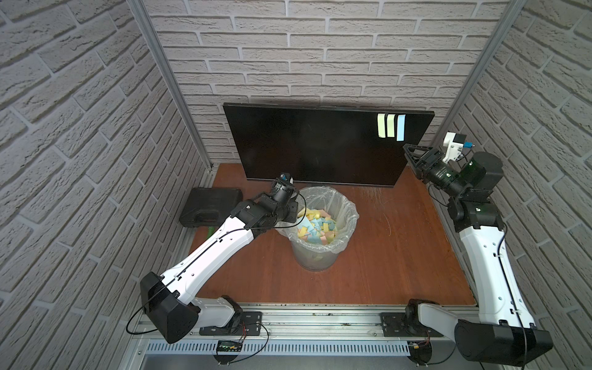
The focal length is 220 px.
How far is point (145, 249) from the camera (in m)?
0.77
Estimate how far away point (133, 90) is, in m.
0.71
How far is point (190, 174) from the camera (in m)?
1.08
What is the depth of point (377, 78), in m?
0.90
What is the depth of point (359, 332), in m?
0.74
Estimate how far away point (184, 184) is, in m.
1.02
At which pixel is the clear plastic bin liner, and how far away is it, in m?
(325, 222), 0.901 m
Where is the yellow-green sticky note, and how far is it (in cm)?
(390, 118), 65.1 cm
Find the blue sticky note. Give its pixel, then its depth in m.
(401, 118), 0.647 m
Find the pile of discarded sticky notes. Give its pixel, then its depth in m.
(316, 225), 0.855 m
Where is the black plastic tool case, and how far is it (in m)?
(201, 209), 0.960 m
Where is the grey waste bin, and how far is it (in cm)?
(316, 260), 77.1 cm
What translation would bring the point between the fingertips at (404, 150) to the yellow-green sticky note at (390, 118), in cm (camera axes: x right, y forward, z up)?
-4.0, 0.4, 9.1
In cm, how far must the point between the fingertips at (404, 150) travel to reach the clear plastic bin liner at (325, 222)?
41.2
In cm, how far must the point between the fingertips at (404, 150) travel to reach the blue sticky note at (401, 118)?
9.3
